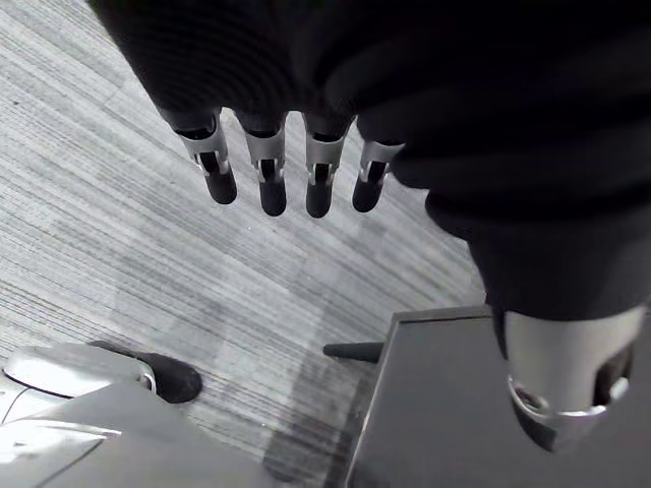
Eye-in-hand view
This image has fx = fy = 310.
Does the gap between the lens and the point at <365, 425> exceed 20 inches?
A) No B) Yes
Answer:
A
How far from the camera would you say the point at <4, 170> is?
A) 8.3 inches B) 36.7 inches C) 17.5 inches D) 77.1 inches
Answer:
C
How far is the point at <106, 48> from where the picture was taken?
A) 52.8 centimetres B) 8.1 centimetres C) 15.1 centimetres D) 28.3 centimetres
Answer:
A
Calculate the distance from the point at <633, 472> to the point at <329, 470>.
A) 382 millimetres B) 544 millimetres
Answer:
B
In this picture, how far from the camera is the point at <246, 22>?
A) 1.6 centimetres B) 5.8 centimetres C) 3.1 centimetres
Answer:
B
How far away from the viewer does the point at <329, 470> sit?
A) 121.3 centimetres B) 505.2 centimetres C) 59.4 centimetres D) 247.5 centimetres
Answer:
C
